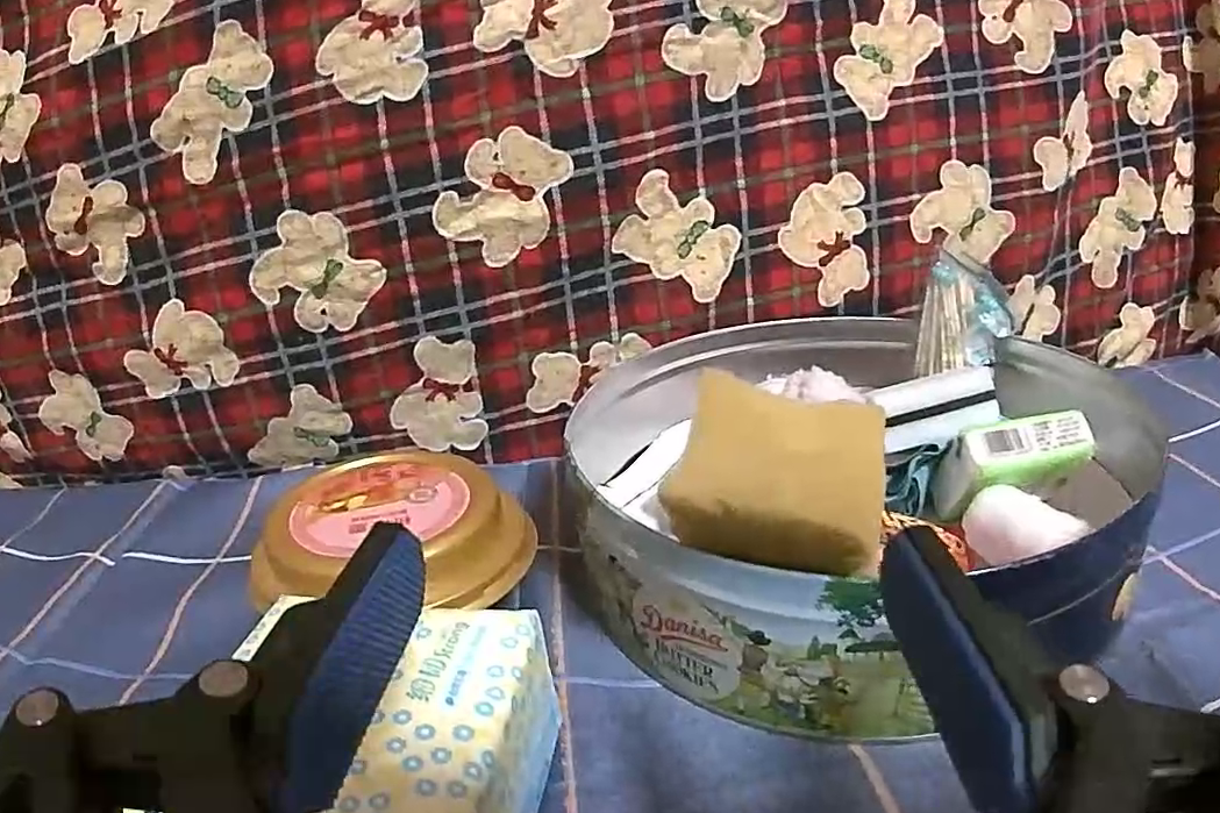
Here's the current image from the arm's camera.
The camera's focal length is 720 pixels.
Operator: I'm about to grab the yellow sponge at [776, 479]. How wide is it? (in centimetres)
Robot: 5.4 centimetres.
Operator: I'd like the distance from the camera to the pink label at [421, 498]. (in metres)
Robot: 0.271 metres.
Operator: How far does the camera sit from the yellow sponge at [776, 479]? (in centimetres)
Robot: 18.2 centimetres.
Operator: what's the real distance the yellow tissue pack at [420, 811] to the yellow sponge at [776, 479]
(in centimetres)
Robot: 12.0 centimetres.
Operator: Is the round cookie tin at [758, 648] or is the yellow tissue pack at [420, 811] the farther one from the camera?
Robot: The round cookie tin.
